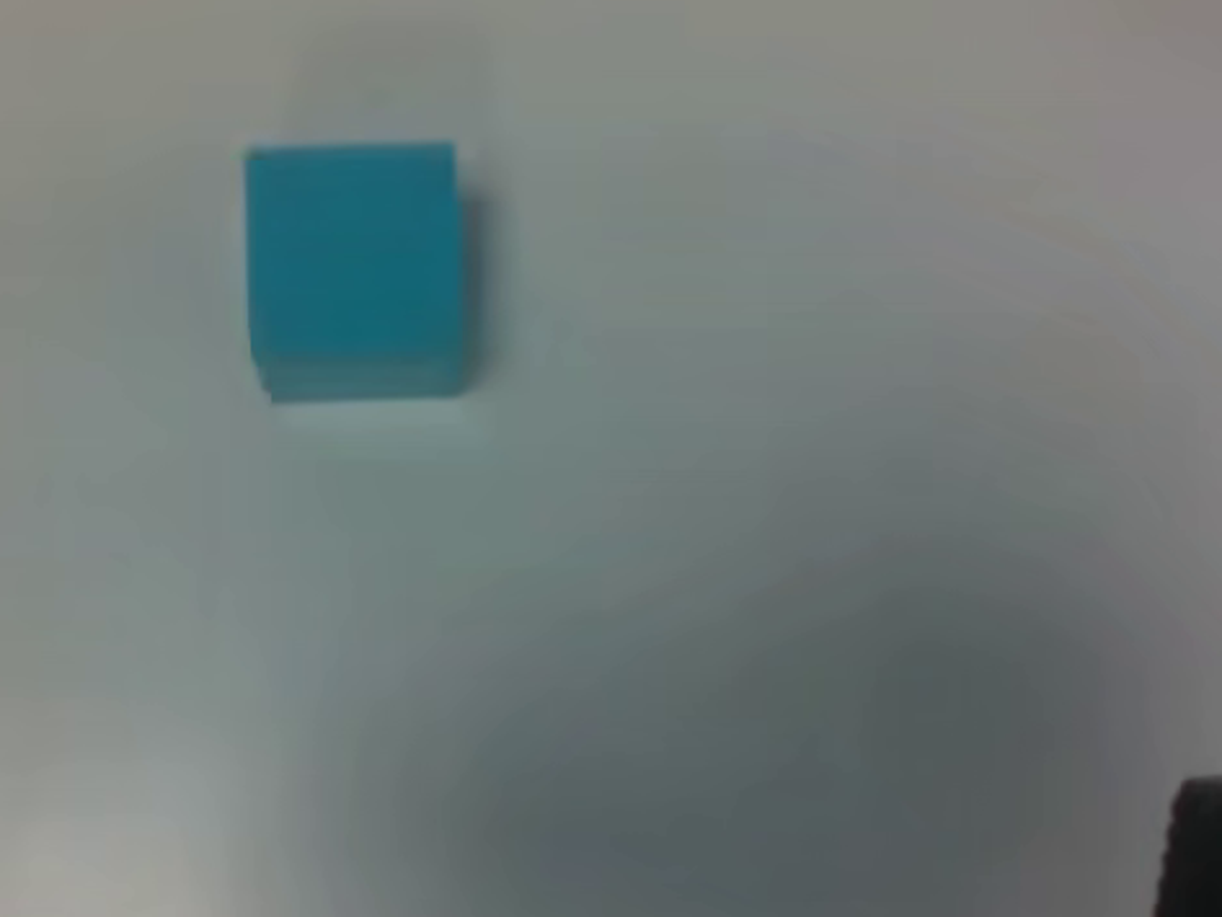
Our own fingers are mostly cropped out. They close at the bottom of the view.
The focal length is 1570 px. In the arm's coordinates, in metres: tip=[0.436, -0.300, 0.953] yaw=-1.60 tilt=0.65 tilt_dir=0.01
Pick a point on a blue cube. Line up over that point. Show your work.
Blue cube: pixel (352, 226)
Spot straight below the gripper: (447, 899)
Offset right in the picture ≈ -0.019 m
Offset up in the picture ≈ 0.125 m
Picture right, in the arm's axes = (cos(yaw), sin(yaw)) = (cos(-1.60), sin(-1.60)) = (-0.029, -1.000)
Picture up, in the arm's axes = (-sin(yaw), cos(yaw)) = (1.000, -0.029)
Move = offset right · picture right + offset up · picture up = -0.019 · (-0.029, -1.000) + 0.125 · (1.000, -0.029) = (0.126, 0.015) m
Target = tip + move = (0.436, -0.300) + (0.126, 0.015) = (0.562, -0.285) m
Distance to move = √(0.126² + 0.015²) = 0.127 m
Lined up to begin with (within 0.02 m)? 0.127 ≥ 0.02, so no
